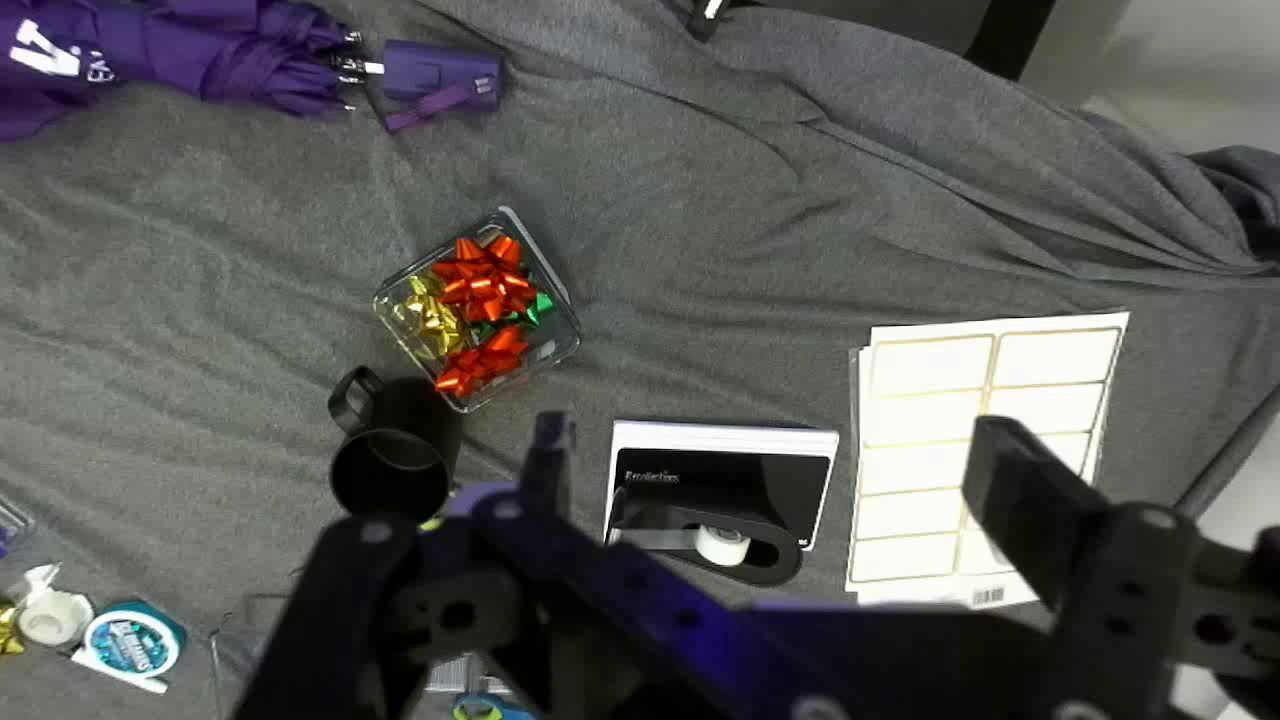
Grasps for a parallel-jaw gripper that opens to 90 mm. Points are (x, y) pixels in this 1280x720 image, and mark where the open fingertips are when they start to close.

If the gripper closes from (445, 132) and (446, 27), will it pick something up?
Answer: Yes

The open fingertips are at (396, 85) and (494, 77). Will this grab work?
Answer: No

